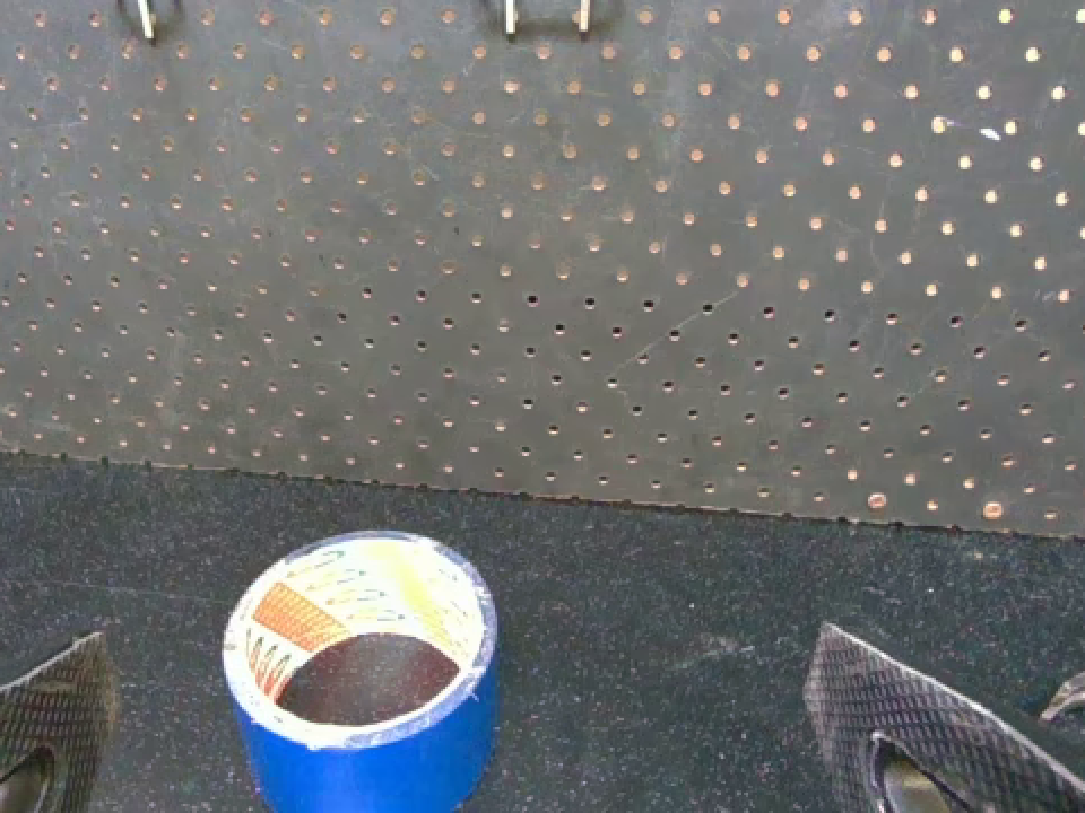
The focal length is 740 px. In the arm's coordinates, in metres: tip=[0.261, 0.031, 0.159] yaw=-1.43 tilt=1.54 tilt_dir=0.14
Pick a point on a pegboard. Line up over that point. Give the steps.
Pegboard: pixel (469, 269)
Spot straight below the gripper: below the picture
Offset right in the picture ≈ -0.002 m
Offset up in the picture ≈ 0.249 m
Picture right, in the arm's axes = (cos(yaw), sin(yaw)) = (cos(-1.43), sin(-1.43)) = (0.140, -0.990)
Picture up, in the arm's axes = (-sin(yaw), cos(yaw)) = (0.990, 0.140)
Move = offset right × picture right + offset up × picture up = -0.002 × (0.140, -0.990) + 0.249 × (0.990, 0.140) = (0.246, 0.037) m
New position = tip + move = (0.261, 0.031) + (0.246, 0.037) = (0.507, 0.068) m
Distance to move = √(0.246² + 0.037²) = 0.249 m
Lined up before moving (within 0.02 m)? 0.249 ≥ 0.02, so no
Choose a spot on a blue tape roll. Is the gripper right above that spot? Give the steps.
Blue tape roll: pixel (360, 674)
Spot straight below the gripper: below the picture
Offset right in the picture ≈ -0.043 m
Offset up in the picture ≈ 0.125 m
Picture right, in the arm's axes = (cos(yaw), sin(yaw)) = (cos(-1.43), sin(-1.43)) = (0.140, -0.990)
Picture up, in the arm's axes = (-sin(yaw), cos(yaw)) = (0.990, 0.140)
Move = offset right × picture right + offset up × picture up = -0.043 × (0.140, -0.990) + 0.125 × (0.990, 0.140) = (0.118, 0.060) m
New position = tip + move = (0.261, 0.031) + (0.118, 0.060) = (0.379, 0.091) m
Distance to move = √(0.118² + 0.060²) = 0.132 m
Lined up (within 0.02 m)? 0.132 ≥ 0.02, so no
